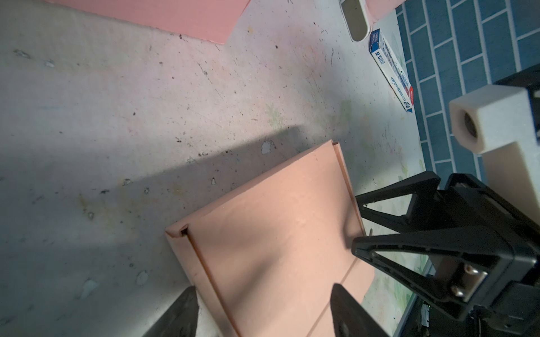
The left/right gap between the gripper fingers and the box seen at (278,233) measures 11 mm to the right.
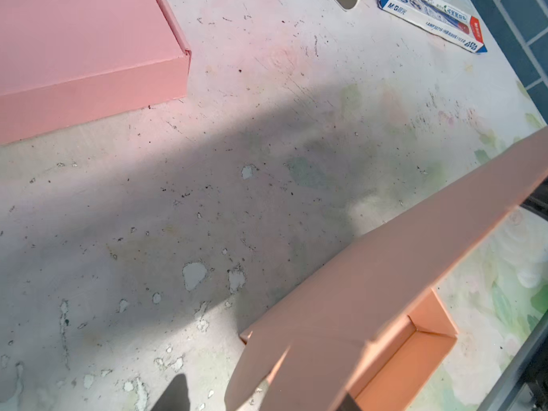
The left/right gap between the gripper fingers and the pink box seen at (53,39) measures 132 mm to the left.
